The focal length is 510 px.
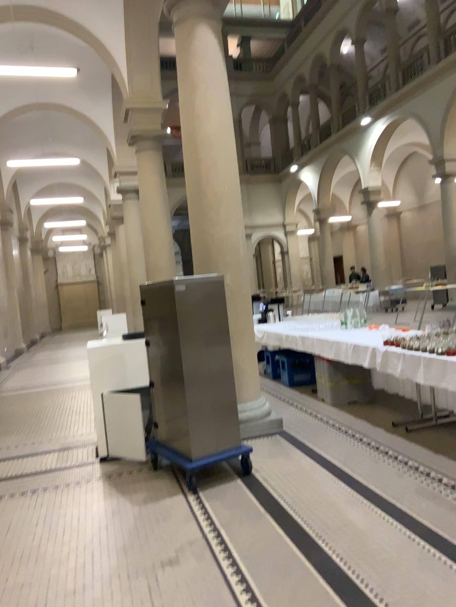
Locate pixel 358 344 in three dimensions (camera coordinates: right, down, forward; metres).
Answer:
(1.20, 0.39, 4.67)

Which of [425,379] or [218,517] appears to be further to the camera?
[425,379]

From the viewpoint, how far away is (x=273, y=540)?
2.73 metres

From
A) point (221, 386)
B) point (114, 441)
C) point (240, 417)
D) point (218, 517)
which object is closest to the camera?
point (218, 517)

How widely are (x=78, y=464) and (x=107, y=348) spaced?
100 centimetres

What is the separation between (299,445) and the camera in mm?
4250

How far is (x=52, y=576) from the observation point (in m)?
2.60

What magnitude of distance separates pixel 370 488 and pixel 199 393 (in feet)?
4.23

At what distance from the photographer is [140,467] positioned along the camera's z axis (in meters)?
4.12

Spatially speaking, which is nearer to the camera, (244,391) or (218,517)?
(218,517)

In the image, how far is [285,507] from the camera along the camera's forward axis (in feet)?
10.2

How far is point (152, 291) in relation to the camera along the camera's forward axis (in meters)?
3.79

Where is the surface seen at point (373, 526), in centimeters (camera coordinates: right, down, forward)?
(78, 122, 276)

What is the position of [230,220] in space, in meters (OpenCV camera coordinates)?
(0.01, -0.76, 4.76)

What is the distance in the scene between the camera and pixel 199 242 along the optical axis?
478cm

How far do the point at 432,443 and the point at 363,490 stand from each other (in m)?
1.17

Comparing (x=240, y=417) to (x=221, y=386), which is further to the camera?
(x=240, y=417)

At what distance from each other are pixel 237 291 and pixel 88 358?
4.94 feet

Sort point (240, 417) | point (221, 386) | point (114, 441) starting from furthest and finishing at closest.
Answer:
point (240, 417) > point (114, 441) > point (221, 386)

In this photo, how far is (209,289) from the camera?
3646 mm

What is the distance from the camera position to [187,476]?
3.66 m

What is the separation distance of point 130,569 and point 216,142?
3590 mm

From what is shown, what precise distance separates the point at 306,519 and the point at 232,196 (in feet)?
9.61
